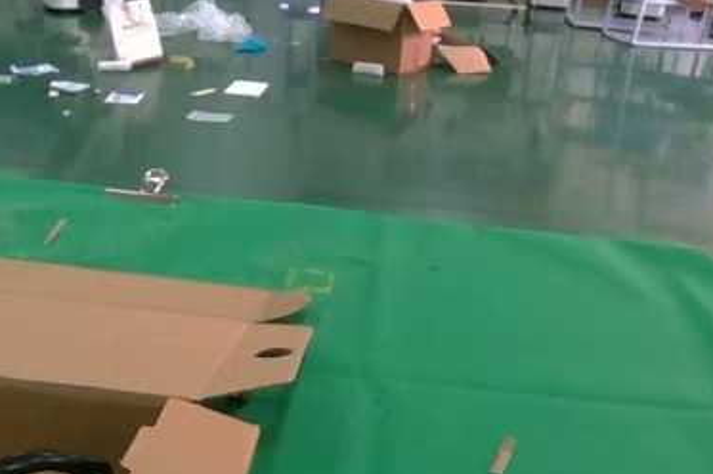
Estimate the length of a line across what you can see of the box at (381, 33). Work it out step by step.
True size ≈ 57.0 cm
Endpoints: (331, 28), (433, 40)
Size in the image = √((433 − 331)² + (40 − 28)²) = 103 px
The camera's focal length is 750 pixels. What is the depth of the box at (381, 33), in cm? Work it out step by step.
Distance from the camera = focal length × true size / size in the image = 750 × 57.0 / 103 = 415.0 cm
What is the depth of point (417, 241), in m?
0.706
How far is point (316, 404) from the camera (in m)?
0.478
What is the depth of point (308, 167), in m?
2.897
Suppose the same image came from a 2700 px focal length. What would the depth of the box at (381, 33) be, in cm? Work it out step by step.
Distance from the camera = focal length × true size / size in the image = 2700 × 57.0 / 103 = 1494.2 cm
